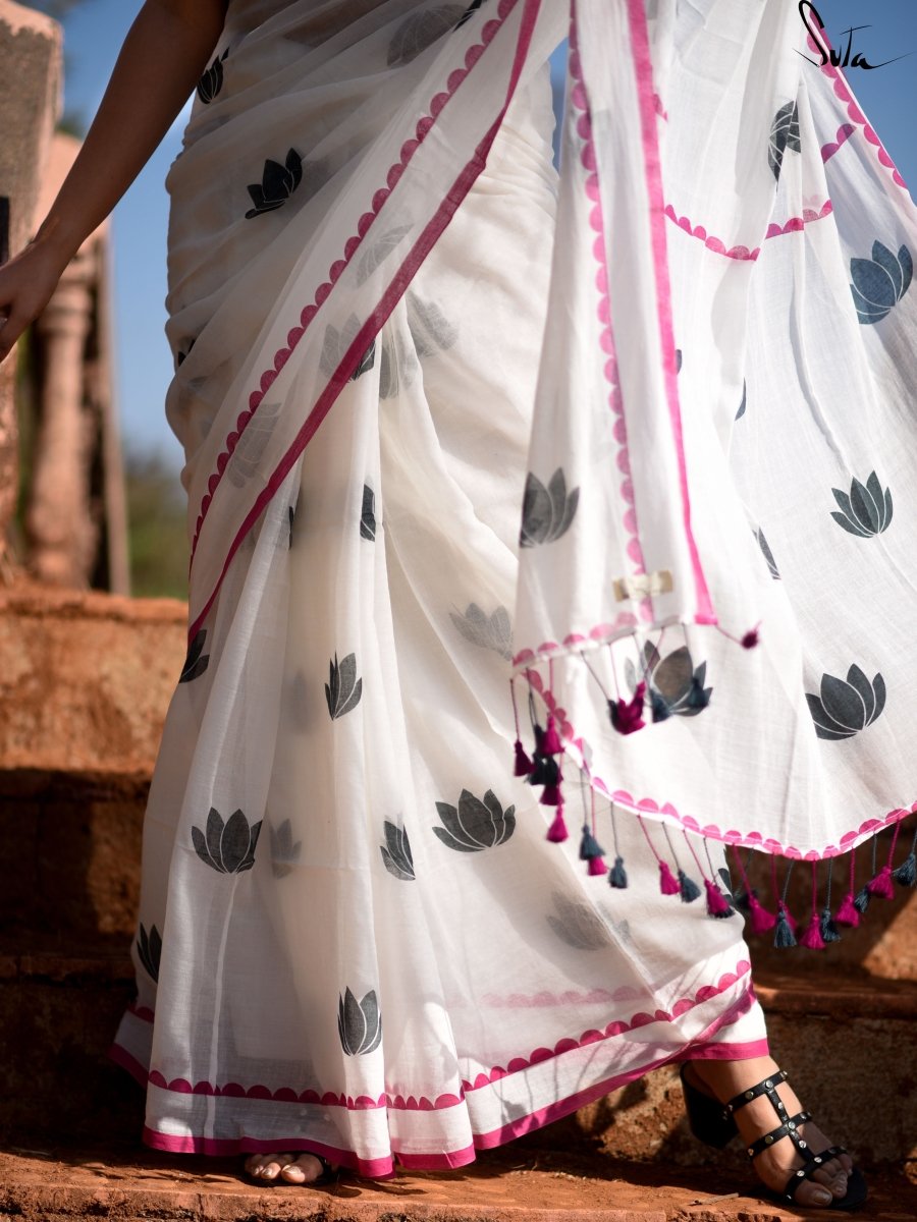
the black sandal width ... 8 centimeters
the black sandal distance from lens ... 166 centimeters
